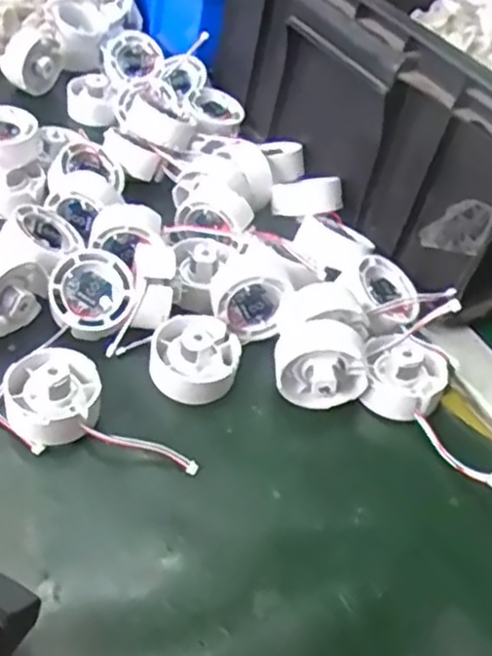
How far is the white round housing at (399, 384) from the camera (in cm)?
44.7
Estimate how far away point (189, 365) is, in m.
0.434
